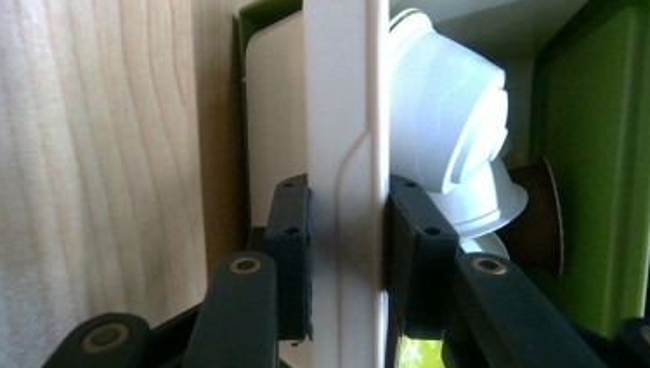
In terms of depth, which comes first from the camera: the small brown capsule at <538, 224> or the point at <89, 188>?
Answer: the point at <89, 188>
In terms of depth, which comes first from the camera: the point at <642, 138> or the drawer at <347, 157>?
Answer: the drawer at <347, 157>
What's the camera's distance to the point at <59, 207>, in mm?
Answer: ~77 millimetres
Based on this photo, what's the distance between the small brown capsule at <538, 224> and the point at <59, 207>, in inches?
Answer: ~6.0 inches
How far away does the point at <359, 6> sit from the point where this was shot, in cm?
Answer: ~7.5 centimetres
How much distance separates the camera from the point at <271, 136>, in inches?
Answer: ~4.4 inches
